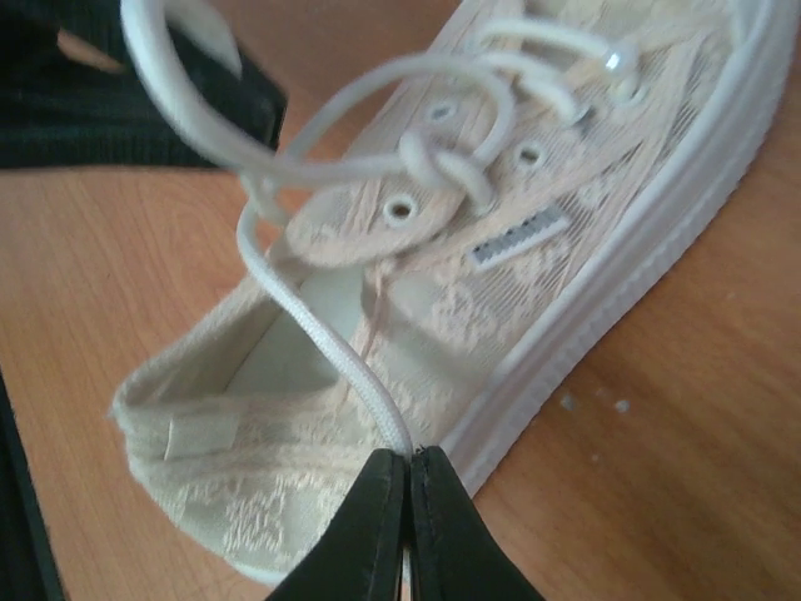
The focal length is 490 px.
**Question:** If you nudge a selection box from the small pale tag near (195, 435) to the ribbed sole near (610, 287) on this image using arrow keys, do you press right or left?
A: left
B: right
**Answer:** B

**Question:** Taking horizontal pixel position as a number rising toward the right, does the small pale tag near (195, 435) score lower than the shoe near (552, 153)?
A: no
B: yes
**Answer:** B

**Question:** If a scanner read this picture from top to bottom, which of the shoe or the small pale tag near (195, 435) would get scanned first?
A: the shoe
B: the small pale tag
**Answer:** A

